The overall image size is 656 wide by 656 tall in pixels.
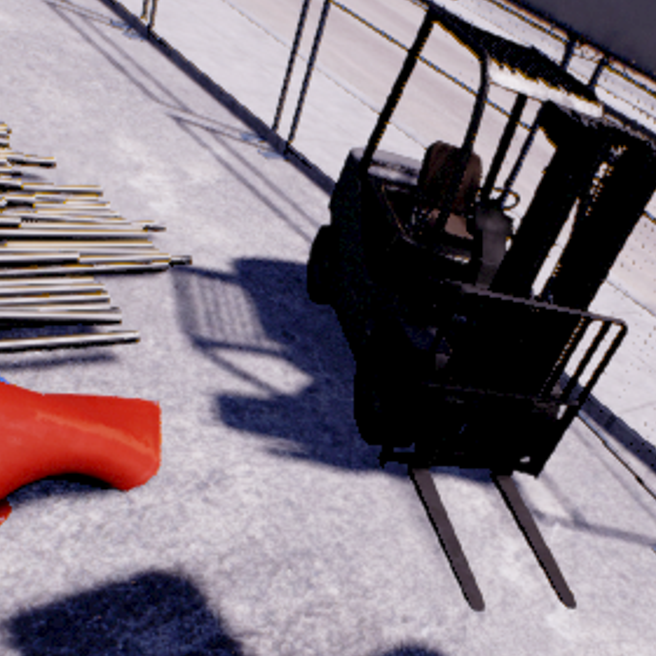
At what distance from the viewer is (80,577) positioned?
129 inches

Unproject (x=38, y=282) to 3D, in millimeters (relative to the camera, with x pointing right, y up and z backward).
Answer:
(-1684, 212, -4809)

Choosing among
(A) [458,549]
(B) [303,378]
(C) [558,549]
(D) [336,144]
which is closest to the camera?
(A) [458,549]

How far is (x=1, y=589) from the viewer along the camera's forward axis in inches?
123

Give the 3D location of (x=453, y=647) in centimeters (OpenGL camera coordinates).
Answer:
(62, -160, -347)

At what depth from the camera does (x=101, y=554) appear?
3.42 m

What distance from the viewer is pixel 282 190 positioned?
7.98m

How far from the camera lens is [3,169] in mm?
5803

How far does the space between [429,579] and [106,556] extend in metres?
1.64

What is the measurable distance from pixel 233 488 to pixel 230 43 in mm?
9025

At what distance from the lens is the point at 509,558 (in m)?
4.17

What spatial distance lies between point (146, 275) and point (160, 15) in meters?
7.06

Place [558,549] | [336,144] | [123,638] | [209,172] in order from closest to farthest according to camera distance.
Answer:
[123,638], [558,549], [209,172], [336,144]

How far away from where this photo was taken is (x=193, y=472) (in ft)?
13.3

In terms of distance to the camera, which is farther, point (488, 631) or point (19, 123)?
point (19, 123)

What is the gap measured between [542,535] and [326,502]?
4.67 ft

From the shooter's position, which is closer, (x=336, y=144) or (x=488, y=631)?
(x=488, y=631)

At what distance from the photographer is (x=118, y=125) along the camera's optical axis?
7990mm

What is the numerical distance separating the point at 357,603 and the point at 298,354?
2201 mm

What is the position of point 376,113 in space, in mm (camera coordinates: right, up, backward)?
(751, 2888, -11289)

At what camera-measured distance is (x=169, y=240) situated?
20.6 ft

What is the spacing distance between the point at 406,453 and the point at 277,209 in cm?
367

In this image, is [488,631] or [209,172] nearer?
[488,631]
